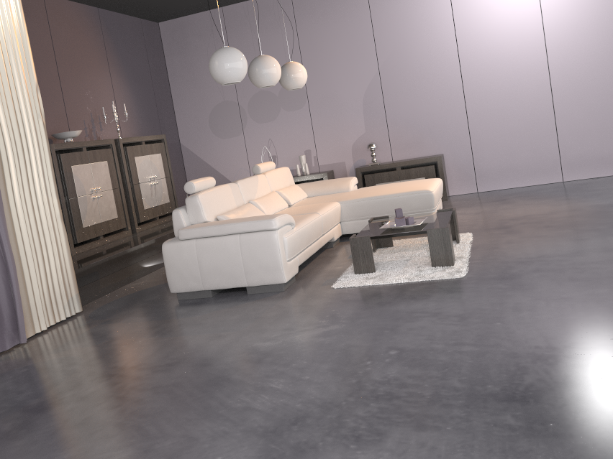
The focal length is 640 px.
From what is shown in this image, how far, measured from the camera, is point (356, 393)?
8.53ft

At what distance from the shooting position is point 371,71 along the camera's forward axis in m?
8.20

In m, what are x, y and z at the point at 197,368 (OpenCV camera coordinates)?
(-0.55, 0.69, 3.20)

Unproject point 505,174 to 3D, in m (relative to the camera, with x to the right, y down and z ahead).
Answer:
(2.47, -0.68, 7.99)

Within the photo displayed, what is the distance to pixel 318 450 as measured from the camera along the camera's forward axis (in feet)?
7.20

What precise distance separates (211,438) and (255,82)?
391 centimetres

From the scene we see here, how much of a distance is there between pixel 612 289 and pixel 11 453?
9.74 ft

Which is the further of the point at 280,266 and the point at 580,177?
the point at 580,177

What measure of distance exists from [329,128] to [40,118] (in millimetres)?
4512

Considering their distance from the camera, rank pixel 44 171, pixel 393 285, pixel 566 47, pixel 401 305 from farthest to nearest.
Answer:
pixel 566 47
pixel 44 171
pixel 393 285
pixel 401 305

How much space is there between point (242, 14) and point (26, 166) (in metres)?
4.90

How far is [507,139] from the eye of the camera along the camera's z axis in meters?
7.91

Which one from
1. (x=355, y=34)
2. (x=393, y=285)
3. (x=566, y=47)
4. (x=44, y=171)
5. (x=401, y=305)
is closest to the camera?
(x=401, y=305)

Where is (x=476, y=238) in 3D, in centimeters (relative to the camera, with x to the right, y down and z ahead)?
(140, 7, 531)

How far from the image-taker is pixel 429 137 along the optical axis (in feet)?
26.8

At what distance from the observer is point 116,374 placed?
3298 millimetres

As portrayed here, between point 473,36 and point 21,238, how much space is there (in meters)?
5.83

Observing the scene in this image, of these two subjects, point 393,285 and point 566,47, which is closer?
point 393,285

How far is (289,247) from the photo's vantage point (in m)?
4.58

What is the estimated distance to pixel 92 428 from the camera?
2.66 metres

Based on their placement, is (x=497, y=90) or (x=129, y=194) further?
(x=497, y=90)

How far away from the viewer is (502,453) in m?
2.00

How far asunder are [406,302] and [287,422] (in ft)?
4.97
